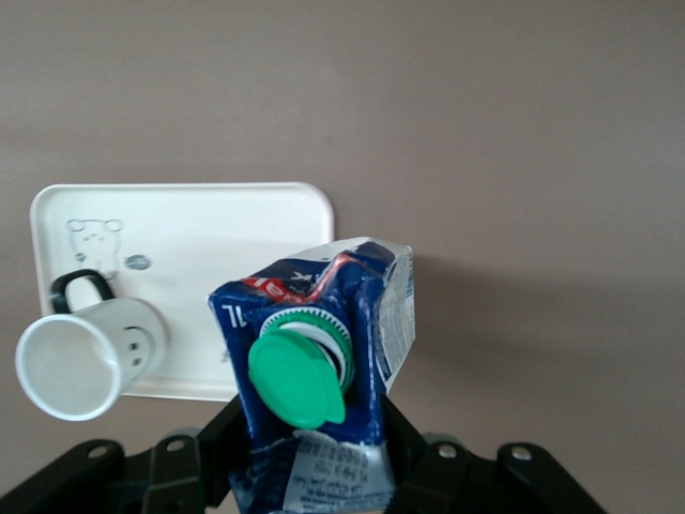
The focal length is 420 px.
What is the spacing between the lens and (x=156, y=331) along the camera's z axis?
417mm

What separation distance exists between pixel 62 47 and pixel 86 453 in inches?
17.53

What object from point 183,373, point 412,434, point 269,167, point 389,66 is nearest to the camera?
point 412,434

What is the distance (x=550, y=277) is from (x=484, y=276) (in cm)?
6.0

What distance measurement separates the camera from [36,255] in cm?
43.1

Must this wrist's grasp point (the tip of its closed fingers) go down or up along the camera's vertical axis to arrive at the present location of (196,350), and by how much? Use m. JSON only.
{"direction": "down", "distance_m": 0.036}

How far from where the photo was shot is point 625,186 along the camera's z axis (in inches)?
14.21

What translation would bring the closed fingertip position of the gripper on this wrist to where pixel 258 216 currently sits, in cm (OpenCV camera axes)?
(-7.3, -10.0, 23.8)

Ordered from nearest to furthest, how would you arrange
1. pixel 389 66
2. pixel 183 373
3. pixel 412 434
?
pixel 412 434 → pixel 389 66 → pixel 183 373

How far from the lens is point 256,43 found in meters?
0.381

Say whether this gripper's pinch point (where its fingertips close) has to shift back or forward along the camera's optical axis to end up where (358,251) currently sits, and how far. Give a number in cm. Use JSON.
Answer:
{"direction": "forward", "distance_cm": 4.0}

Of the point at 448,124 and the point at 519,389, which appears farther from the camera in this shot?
the point at 519,389

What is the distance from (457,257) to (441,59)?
0.178 metres

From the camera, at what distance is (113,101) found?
40.4cm

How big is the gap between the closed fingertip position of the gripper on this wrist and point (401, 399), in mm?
271

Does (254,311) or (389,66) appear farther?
(389,66)

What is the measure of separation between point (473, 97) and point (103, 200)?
37.4cm

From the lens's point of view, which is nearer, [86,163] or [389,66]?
[389,66]

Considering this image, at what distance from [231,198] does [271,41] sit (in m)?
0.150

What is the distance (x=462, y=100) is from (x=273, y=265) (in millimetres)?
282

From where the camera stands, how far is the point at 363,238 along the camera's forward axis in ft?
1.280

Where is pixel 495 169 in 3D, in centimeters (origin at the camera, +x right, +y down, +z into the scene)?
(13.5, -8.0, 37.2)

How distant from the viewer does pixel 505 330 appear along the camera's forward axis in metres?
0.391

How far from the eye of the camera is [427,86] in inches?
14.50

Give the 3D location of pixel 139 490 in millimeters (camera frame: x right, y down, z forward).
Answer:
(-51, 58, 102)

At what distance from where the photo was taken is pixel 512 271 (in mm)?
383

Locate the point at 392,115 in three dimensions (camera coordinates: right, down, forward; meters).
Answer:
(0.043, -0.130, 0.375)
